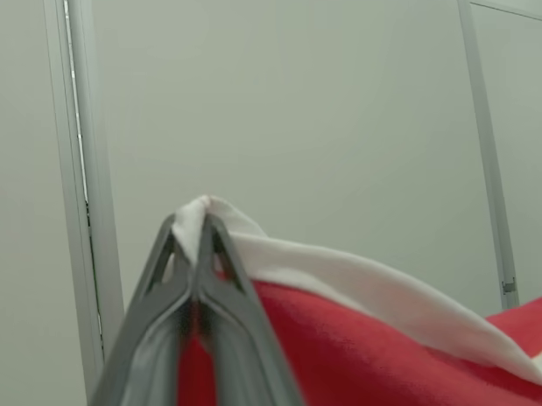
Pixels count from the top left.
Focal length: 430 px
[request] What is the distance between the camera and the spot at pixel (537, 188)? Answer in inches.
[reply] 47.7
[request] Let me know the depth of the spot at pixel (472, 83). Answer in inches.
[reply] 46.6
[request] How far into the scene is the spot at pixel (397, 64), counting from the camera? Answer in inches.
[reply] 40.7
[request] Less than 110 inches between the lens and the spot at pixel (530, 24)?
[reply] yes
